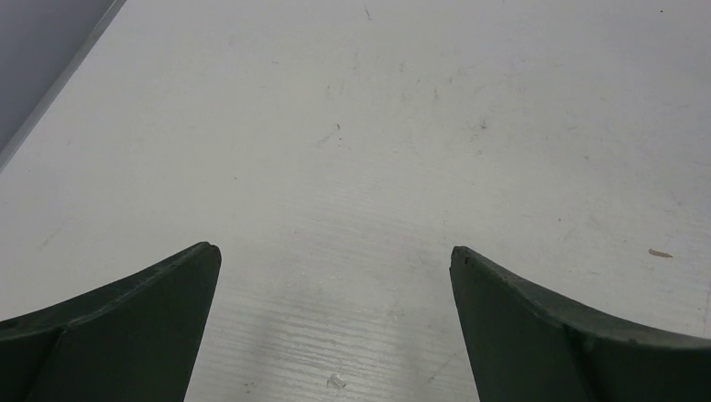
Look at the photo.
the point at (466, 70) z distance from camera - 0.293 meters
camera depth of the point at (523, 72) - 0.293 meters
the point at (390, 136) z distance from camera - 0.260 meters
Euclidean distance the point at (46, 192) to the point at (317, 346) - 0.188 meters
